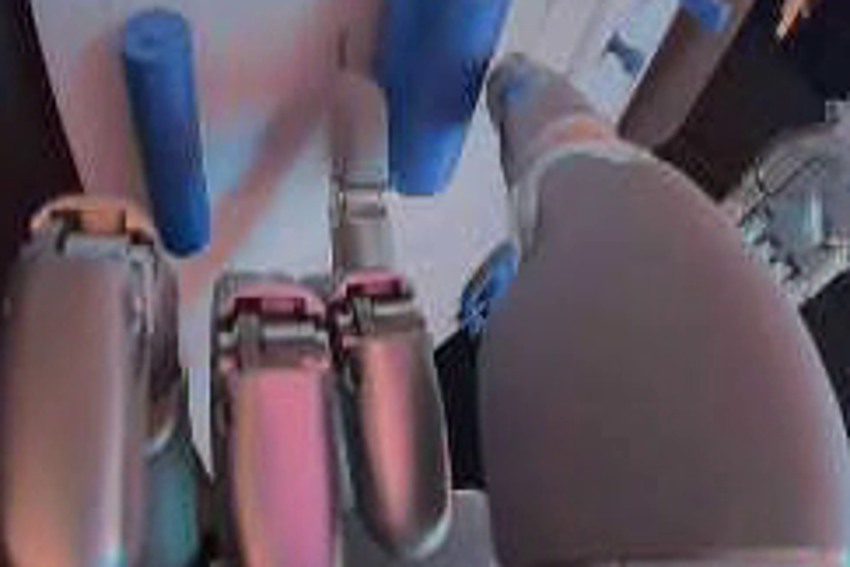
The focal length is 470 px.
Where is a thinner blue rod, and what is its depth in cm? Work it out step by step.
Position in the image: (162, 127)
Endpoints: (154, 8), (178, 255)
Apparent size = √((178 - 154)² + (255 - 8)²) = 248 px
Physical size ≈ 4.9 cm
Depth = focal length · physical size / apparent size = 470 · 4.9 / 248 = 9.3 cm
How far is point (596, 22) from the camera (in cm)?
22.4
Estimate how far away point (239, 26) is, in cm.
10.2
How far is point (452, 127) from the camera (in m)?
0.133
